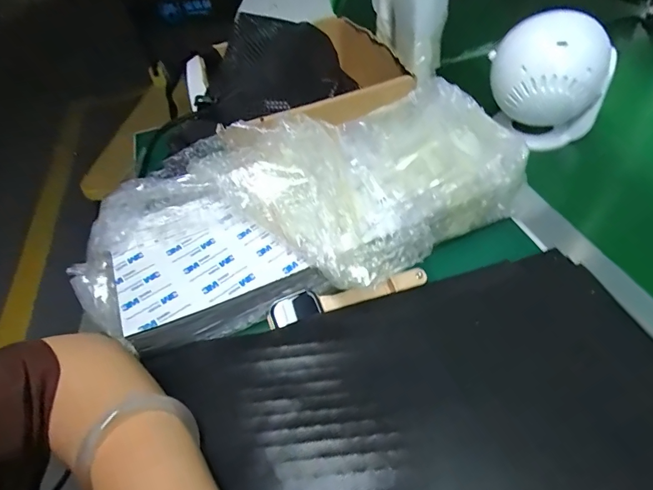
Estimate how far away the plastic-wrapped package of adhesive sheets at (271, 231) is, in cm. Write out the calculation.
Endpoints: (74, 292), (520, 139)
Real span ≈ 39.6 cm
Span in pixels = √((520 - 74)² + (292 - 139)²) = 472 px
Focal length ≈ 420 px
Distance = focal length × real span / span in pixels = 420 × 39.6 / 472 = 35.2 cm
